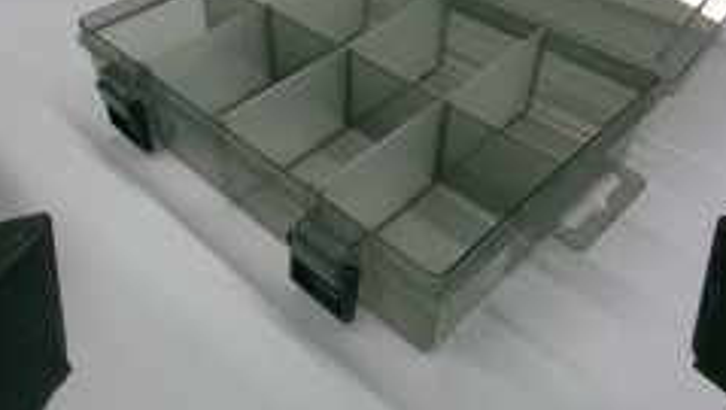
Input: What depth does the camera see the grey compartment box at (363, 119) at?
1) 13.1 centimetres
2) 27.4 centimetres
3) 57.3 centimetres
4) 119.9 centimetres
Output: 2) 27.4 centimetres
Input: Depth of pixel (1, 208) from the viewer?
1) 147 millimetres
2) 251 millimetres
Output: 2) 251 millimetres
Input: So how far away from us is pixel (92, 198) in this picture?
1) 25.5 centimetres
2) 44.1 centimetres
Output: 1) 25.5 centimetres
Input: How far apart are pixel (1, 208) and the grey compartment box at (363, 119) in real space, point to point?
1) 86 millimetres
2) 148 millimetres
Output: 2) 148 millimetres
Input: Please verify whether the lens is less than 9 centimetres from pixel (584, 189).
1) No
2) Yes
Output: 1) No
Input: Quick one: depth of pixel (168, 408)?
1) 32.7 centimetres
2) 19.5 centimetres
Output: 2) 19.5 centimetres
